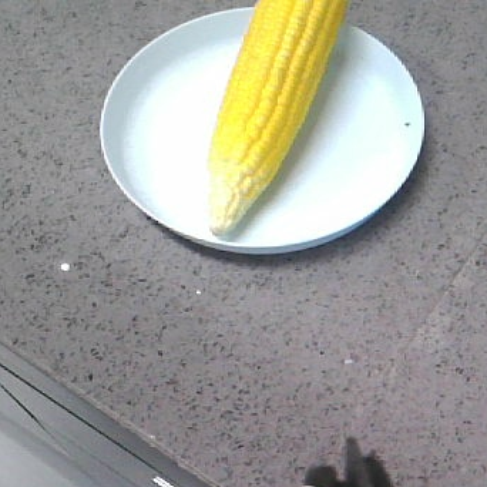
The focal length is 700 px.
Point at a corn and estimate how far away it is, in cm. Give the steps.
Position in the image: (291, 36)
Endpoints: (224, 97), (300, 124)
Size in the image = sqrt((300 - 224)**2 + (124 - 97)**2) = 81 px
True size ~ 4.3 cm
Depth = focal length * true size / size in the image = 700 * 4.3 / 81 = 37.2 cm
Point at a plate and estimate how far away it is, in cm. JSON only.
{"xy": [355, 153], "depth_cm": 41.2}
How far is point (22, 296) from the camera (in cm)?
36.5
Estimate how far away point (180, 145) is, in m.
0.41
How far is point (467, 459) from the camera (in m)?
0.33
